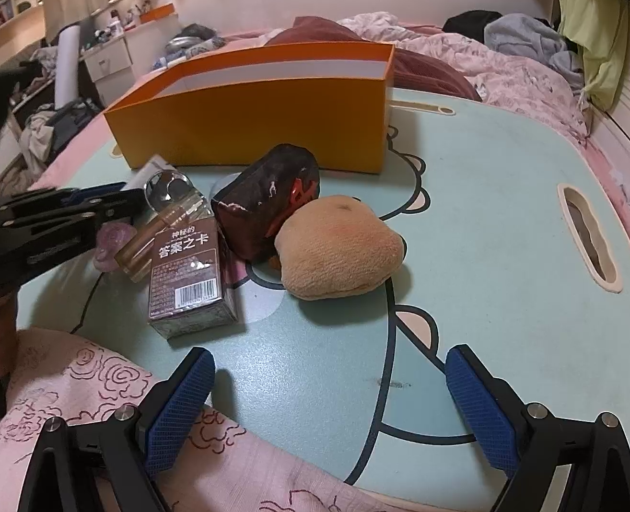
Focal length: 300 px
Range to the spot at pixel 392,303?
I'd say 13.1 centimetres.

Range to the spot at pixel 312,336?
I'd say 12.5 centimetres.

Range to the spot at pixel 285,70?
I'd say 25.0 centimetres.

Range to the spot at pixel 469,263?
I'd say 14.0 centimetres.

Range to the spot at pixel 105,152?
I'd say 29.4 centimetres.

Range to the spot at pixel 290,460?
I'd say 8.3 centimetres.

